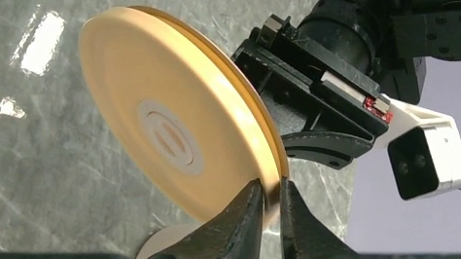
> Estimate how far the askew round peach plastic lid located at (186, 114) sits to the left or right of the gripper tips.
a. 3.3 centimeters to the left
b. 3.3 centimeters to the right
a. 3.3 centimeters to the left
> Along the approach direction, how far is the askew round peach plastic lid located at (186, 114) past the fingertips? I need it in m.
0.024 meters.
